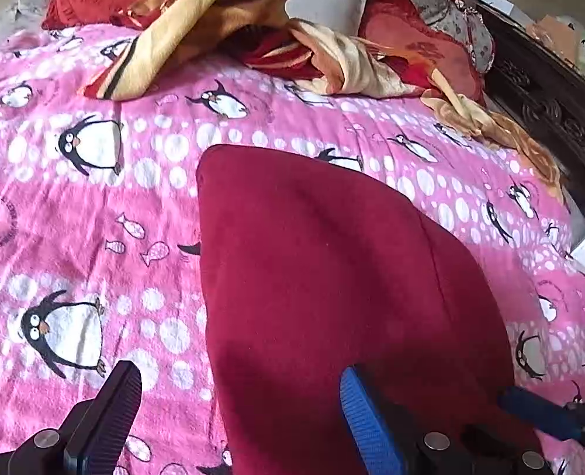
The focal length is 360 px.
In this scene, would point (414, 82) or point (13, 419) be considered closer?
point (13, 419)

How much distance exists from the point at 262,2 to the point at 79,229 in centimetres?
27.5

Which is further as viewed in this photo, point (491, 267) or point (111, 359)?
point (491, 267)

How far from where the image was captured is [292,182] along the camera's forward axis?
19.1 centimetres

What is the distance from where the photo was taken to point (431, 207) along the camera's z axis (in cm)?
30.0

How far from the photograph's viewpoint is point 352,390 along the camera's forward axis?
10.2 cm

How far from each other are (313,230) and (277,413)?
0.088 metres

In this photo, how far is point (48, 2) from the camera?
1.826ft

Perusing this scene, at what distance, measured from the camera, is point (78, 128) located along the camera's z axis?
0.224 meters

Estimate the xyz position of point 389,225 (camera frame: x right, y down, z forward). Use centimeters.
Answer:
(5.6, -0.8, 20.3)

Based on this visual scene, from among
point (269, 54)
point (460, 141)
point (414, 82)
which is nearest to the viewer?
point (269, 54)

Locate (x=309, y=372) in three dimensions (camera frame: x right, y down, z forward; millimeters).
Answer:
(8, 54, 139)

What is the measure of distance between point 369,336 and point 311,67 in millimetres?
310

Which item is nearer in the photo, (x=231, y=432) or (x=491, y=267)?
(x=231, y=432)

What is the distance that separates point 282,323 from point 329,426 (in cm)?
4.8

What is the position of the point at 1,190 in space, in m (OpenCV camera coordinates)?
(-0.199, -0.041, 0.190)

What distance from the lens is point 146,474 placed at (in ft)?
0.447

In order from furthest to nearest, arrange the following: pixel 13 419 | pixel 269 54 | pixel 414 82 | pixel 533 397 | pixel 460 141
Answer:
pixel 414 82
pixel 460 141
pixel 269 54
pixel 533 397
pixel 13 419

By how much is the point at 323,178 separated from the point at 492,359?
0.494ft

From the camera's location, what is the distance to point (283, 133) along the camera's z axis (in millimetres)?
278

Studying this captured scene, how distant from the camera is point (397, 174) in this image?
0.982 ft

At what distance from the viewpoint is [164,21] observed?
25.8 centimetres

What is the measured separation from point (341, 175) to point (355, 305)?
83 mm
